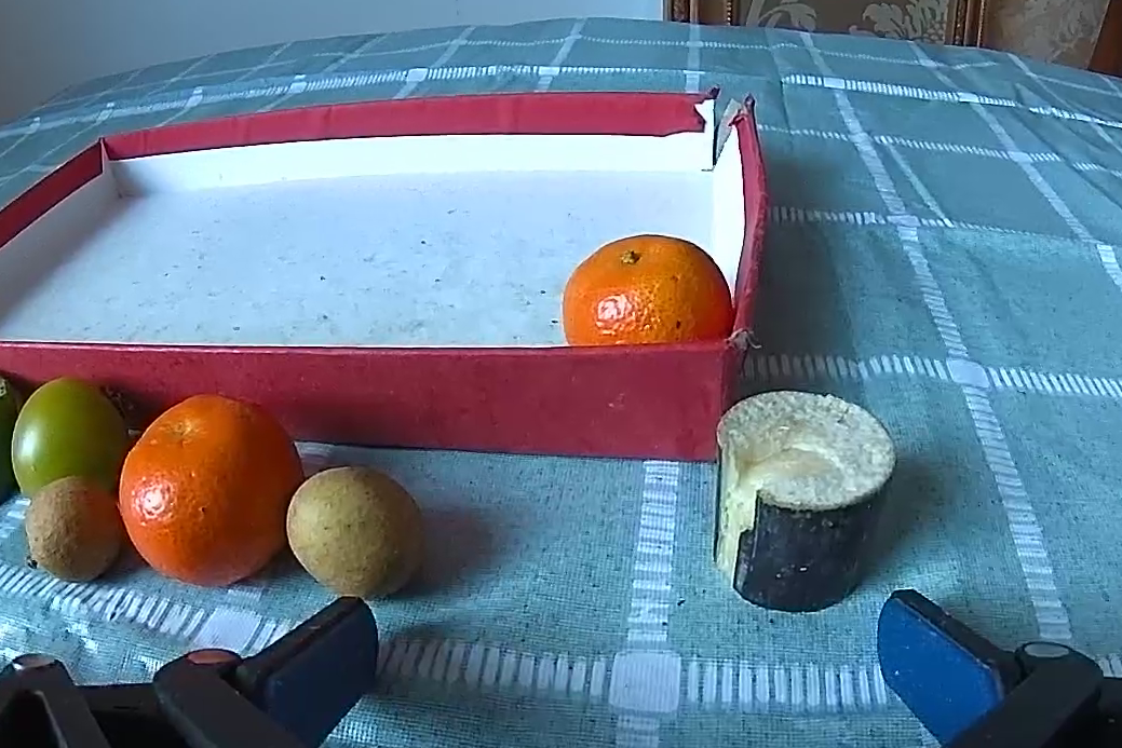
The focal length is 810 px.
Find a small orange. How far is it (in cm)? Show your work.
Location: (639, 286)
Edge pixels: (564, 291), (727, 286)
Size in the image = √((727 - 564)² + (291 - 286)²) = 163 px
Actual size ≈ 4.1 cm
Depth = focal length · actual size / size in the image = 810 · 4.1 / 163 = 20.4 cm
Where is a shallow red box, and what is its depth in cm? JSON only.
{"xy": [364, 271], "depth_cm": 26.8}
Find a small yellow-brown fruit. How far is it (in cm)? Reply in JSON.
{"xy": [352, 520], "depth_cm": 14.8}
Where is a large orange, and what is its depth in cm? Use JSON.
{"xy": [214, 471], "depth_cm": 14.9}
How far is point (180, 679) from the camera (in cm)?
8.0
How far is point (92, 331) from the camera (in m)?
0.244
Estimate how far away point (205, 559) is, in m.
0.149
